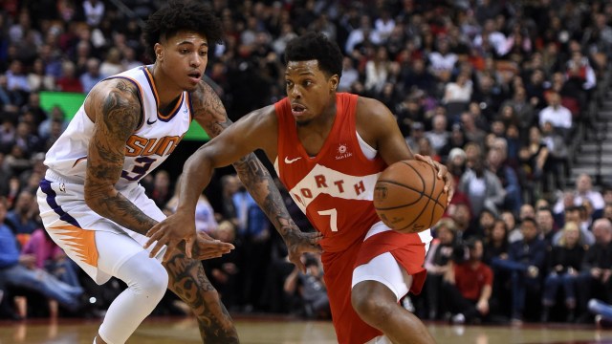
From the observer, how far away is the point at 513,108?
1486 cm

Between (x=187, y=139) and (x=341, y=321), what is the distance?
31.8 ft

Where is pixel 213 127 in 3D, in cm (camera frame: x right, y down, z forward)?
(-58, -28, 593)

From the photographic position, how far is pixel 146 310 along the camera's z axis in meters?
5.09

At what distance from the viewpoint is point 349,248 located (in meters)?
5.22

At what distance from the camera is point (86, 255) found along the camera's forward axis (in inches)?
214

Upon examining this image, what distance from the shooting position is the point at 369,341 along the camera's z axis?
5.10 meters

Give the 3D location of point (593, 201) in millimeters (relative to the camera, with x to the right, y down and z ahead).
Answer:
(3999, 406, 13047)

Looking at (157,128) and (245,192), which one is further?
(245,192)

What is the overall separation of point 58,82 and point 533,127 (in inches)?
293

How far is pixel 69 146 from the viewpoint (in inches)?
221

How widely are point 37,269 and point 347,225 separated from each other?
266 inches

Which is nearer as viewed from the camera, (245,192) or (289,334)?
(289,334)

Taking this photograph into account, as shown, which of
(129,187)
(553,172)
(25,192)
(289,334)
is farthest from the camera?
(553,172)

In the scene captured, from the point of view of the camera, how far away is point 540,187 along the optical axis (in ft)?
47.1

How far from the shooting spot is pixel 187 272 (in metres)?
5.35

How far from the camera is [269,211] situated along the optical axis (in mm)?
5723

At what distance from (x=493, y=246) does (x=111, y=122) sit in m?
7.44

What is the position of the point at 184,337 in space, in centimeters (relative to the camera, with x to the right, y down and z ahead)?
(-118, 161, 909)

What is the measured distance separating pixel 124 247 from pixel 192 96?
1.13 meters

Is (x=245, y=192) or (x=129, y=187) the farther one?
(x=245, y=192)

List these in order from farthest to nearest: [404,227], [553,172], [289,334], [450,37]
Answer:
[450,37] > [553,172] > [289,334] > [404,227]

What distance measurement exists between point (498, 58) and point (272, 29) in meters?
4.38
